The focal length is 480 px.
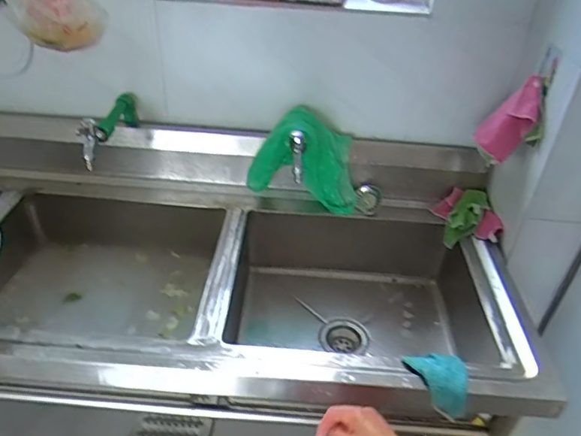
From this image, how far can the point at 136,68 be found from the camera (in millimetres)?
1042

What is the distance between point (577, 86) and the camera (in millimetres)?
761

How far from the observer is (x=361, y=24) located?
3.109ft

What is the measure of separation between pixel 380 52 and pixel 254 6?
278mm

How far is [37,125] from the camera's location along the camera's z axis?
1126 millimetres

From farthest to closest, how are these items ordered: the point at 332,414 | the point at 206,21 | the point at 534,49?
the point at 206,21, the point at 534,49, the point at 332,414

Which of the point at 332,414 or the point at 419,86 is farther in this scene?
the point at 419,86

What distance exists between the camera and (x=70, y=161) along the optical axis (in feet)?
3.809

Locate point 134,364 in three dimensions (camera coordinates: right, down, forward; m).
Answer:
(-0.248, 0.232, 0.757)

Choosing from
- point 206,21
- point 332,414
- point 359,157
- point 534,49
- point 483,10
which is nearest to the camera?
point 332,414

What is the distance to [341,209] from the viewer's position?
1.121m

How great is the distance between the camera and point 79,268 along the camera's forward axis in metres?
1.130

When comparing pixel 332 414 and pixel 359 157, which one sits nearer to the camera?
pixel 332 414

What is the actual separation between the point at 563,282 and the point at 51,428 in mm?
1379

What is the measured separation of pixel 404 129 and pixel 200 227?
1.842ft

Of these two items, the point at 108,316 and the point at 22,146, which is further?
the point at 22,146

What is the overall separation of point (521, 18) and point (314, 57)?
440 mm

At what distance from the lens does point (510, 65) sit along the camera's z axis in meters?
0.897

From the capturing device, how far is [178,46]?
1.025 meters

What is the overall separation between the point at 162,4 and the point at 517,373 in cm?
95.4

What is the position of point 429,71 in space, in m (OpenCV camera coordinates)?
(0.295, -0.311, 1.008)

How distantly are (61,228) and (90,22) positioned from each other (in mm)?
492

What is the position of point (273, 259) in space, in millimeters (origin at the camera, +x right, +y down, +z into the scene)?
(-42, 105, 1195)
